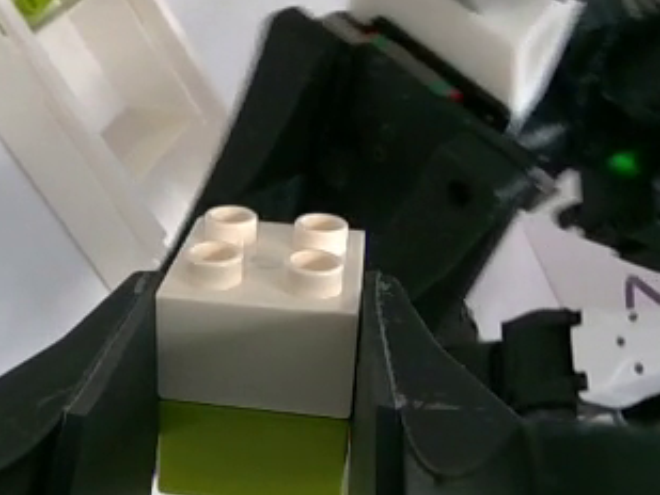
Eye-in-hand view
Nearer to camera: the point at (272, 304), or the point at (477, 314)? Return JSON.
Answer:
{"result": "point at (272, 304)"}
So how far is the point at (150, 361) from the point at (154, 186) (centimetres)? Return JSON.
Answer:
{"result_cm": 36.9}
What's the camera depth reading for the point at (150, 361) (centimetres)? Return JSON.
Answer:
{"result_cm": 12.6}
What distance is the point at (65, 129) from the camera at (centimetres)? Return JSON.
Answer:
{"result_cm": 37.9}
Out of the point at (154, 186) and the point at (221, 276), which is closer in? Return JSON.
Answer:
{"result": "point at (221, 276)"}
